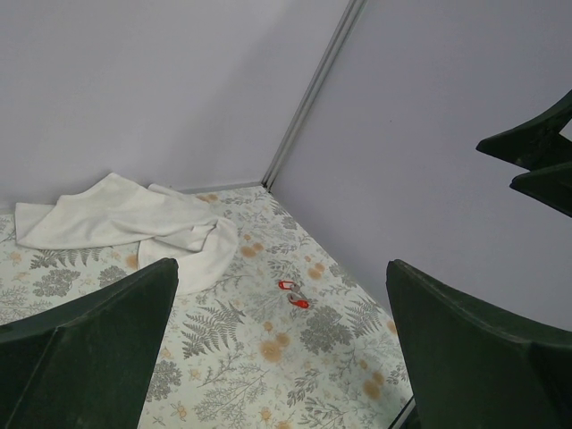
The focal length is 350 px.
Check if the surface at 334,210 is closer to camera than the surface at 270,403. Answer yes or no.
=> no
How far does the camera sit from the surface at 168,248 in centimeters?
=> 73.6 centimeters
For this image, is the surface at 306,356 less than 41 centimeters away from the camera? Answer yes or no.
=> no
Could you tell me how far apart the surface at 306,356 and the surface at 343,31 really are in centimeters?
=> 81.3 centimeters
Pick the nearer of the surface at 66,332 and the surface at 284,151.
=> the surface at 66,332
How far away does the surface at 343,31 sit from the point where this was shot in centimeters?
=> 92.0 centimeters
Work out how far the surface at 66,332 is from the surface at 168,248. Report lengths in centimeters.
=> 69.3 centimeters
